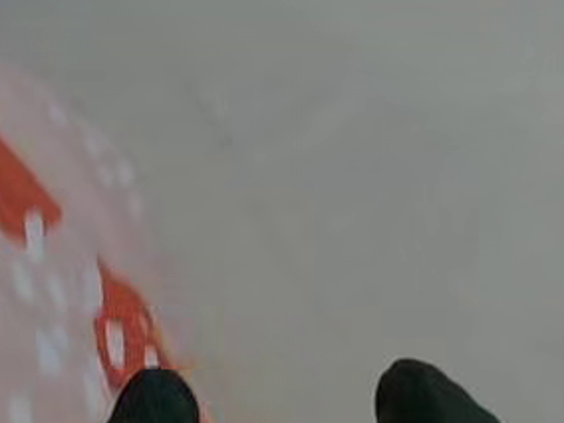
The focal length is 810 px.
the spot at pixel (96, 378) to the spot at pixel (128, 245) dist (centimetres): 11.3
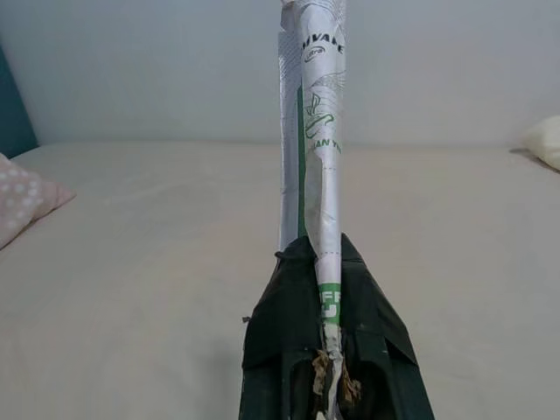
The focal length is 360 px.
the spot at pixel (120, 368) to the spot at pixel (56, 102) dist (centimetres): 85.1
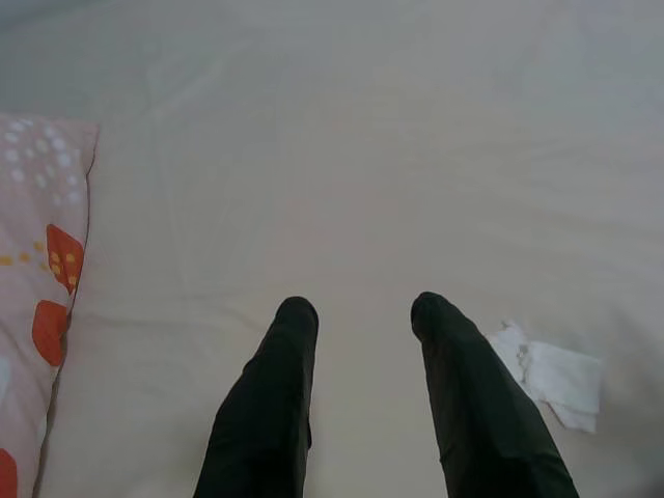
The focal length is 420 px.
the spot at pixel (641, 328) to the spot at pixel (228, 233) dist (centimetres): 37.1
